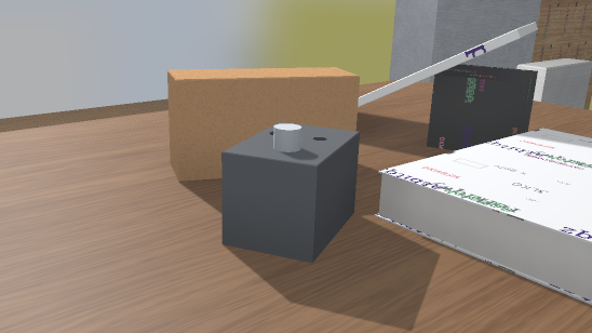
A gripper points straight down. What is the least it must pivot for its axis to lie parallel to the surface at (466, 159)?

90 degrees

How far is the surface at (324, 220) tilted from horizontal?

90 degrees

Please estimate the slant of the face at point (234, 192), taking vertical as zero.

0 degrees

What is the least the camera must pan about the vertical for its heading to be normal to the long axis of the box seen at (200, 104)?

19 degrees

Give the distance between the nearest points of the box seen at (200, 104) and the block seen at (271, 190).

5 cm

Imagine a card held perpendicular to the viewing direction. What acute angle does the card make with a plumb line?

17 degrees

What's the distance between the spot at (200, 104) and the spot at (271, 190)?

13 cm

